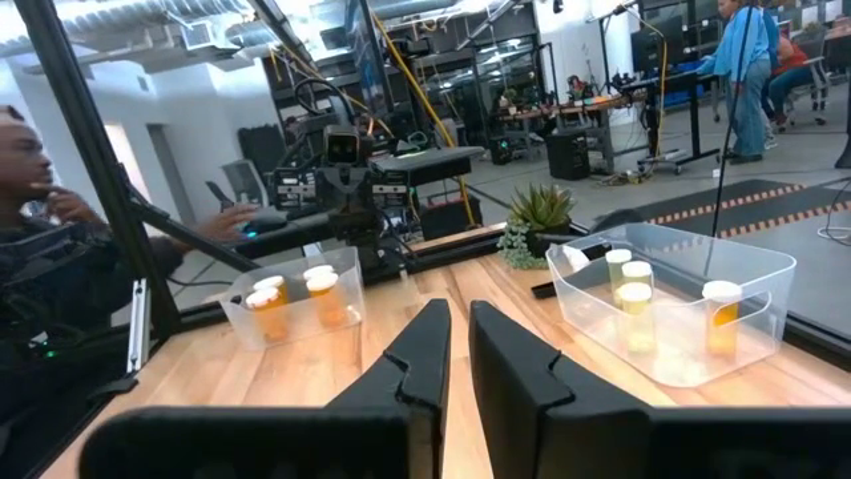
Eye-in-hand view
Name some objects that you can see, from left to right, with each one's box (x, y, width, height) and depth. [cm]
clear plastic bin: [221, 247, 145, 103], 60.1 cm
black storage box: [488, 137, 24, 28], 560.2 cm
green potted succulent: [499, 185, 77, 84], 66.3 cm
clear plastic bin: [547, 224, 249, 163], 34.7 cm
black storage box: [547, 130, 43, 51], 519.6 cm
black standing desk: [621, 72, 100, 102], 443.9 cm
black office chair: [786, 27, 44, 99], 368.9 cm

